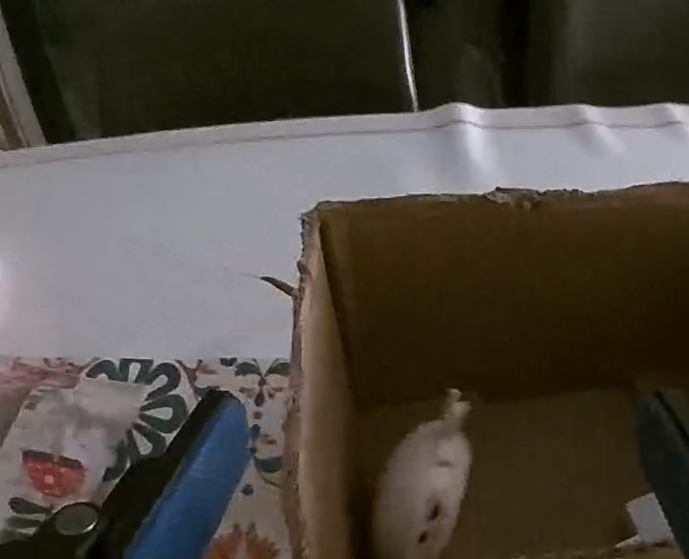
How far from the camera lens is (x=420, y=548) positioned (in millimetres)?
227

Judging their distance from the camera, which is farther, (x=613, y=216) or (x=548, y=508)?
(x=548, y=508)

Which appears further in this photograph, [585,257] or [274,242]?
[274,242]

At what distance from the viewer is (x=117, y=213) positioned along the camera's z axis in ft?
1.70

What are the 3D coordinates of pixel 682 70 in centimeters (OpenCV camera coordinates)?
(43.3, -27.2, 66.4)

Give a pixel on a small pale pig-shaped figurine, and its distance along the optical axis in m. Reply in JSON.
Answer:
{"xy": [424, 495], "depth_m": 0.226}

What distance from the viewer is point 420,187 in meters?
0.49

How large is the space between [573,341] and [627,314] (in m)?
0.03

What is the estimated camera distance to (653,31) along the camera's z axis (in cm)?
65.6

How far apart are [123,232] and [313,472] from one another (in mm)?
376

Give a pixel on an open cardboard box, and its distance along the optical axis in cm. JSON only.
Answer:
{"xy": [579, 279], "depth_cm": 25.9}

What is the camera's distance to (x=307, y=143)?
560 millimetres

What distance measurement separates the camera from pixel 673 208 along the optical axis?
22.7cm

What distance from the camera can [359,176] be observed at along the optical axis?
512 mm

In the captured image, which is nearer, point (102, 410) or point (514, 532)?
point (514, 532)

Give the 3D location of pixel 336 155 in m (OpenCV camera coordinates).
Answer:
(-0.008, -0.112, 0.540)

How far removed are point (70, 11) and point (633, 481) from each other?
1.70 meters

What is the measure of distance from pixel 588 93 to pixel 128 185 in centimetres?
56.4

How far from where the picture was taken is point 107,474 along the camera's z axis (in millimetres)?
334
